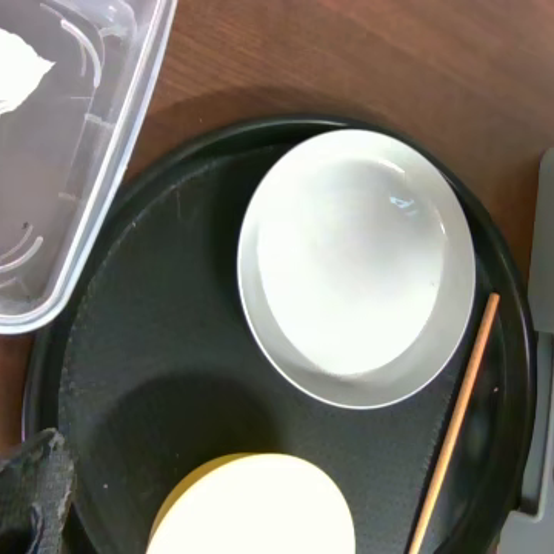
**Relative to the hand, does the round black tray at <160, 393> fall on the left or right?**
left

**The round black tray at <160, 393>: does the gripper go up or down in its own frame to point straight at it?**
down

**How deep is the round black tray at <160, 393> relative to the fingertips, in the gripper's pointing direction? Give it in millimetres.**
161 mm

